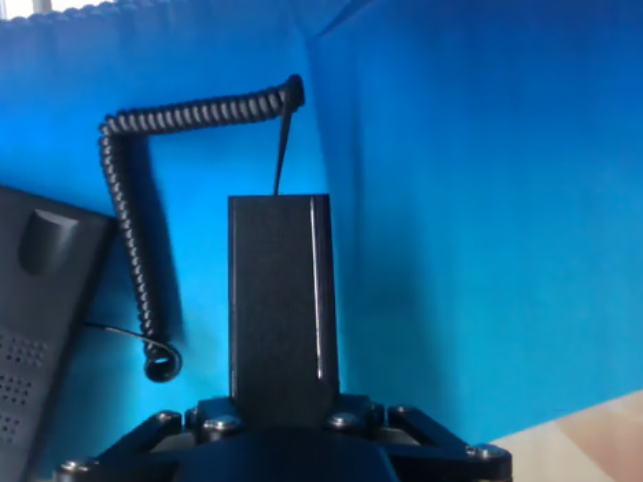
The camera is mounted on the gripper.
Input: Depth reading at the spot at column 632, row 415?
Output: The scene depth at the spot at column 632, row 415 is 0.358 m.
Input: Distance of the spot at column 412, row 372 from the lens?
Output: Measured from the camera, the spot at column 412, row 372 is 0.341 m away.
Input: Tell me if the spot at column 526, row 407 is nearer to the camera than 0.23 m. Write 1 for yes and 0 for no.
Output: 0
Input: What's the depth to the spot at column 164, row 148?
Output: The camera is separated from the spot at column 164, row 148 by 0.317 m.
